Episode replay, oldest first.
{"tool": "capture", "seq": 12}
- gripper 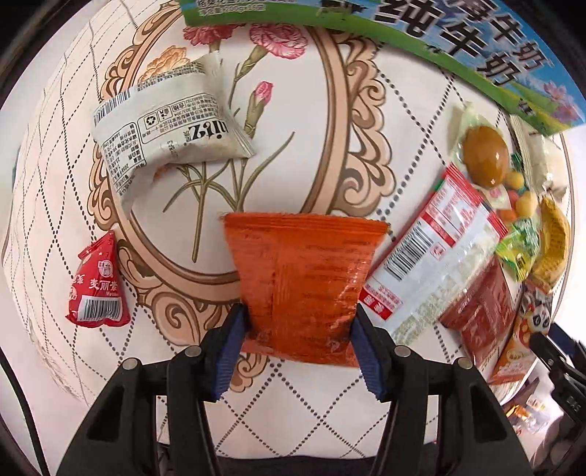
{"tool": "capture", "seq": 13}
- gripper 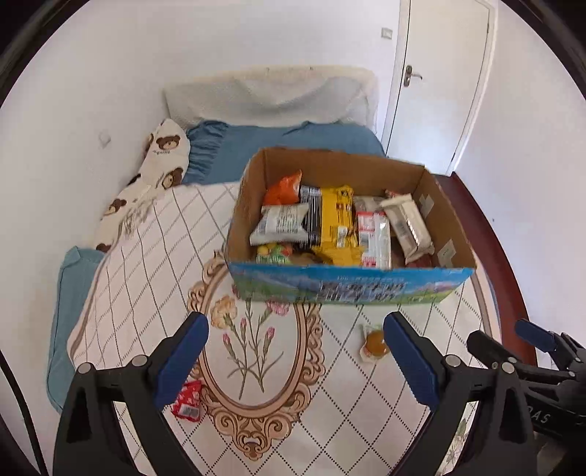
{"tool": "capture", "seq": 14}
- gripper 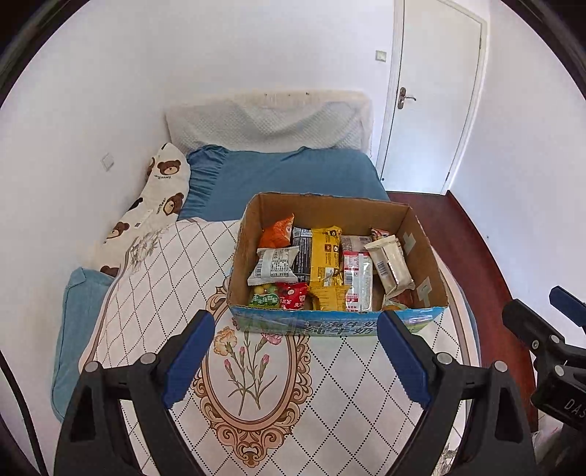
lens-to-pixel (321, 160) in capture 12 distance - 0.146 meters
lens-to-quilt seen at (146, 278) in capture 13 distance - 0.350 meters
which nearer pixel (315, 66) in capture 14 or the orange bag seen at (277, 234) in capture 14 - the orange bag seen at (277, 234) in capture 14
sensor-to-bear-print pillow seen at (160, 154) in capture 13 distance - 1.065 meters
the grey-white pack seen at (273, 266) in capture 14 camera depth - 0.371 meters
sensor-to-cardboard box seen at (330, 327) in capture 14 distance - 0.320 meters
